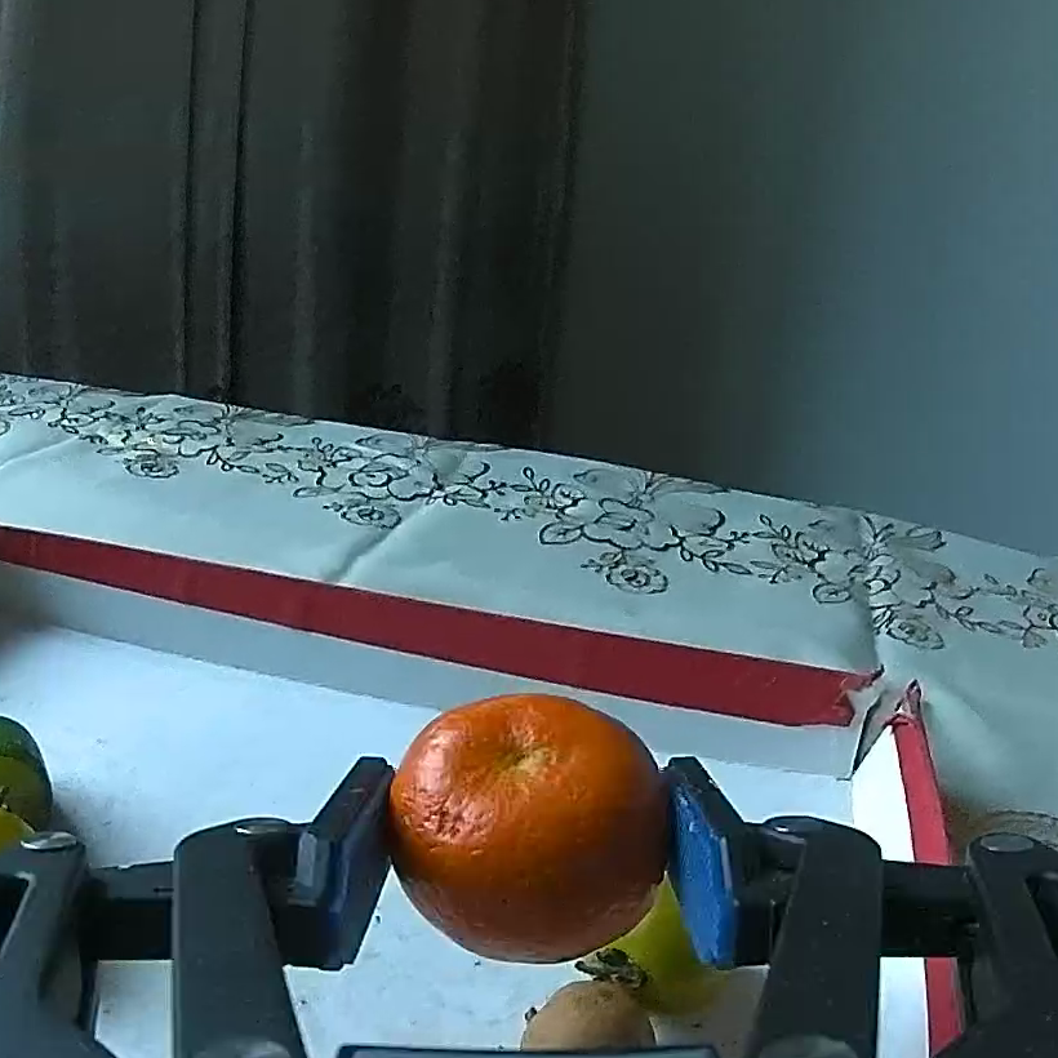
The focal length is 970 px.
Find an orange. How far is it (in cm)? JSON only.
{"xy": [524, 832], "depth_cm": 11.2}
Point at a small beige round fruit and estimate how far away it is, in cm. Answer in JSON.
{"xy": [588, 1013], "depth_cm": 17.2}
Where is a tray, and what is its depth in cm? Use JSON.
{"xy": [181, 693], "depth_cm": 28.8}
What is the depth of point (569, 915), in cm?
11.3
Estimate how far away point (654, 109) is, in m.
1.074
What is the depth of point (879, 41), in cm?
90.0
